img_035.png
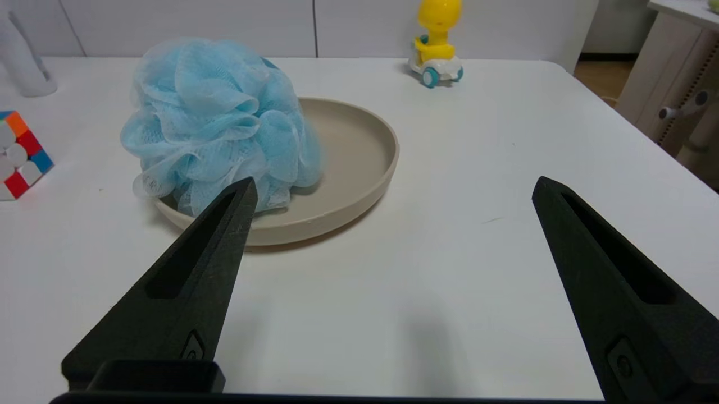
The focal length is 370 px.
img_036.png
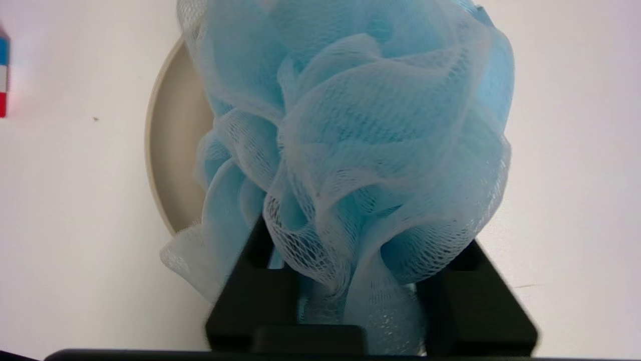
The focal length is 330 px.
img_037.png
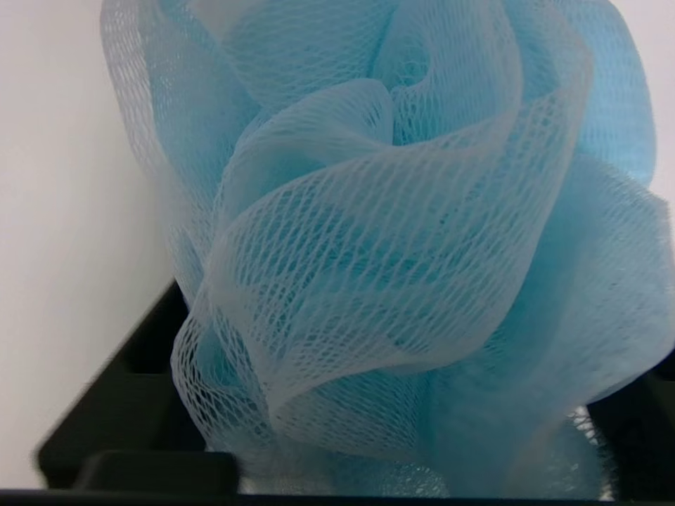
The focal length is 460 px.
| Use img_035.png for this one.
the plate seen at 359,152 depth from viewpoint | 36 centimeters |
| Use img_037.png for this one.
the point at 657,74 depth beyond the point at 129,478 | 11 centimeters |
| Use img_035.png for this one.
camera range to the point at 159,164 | 23 centimeters |
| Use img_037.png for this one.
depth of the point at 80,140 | 18 centimeters |
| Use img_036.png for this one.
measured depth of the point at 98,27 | 23 centimeters |
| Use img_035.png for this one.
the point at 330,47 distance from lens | 61 centimeters |
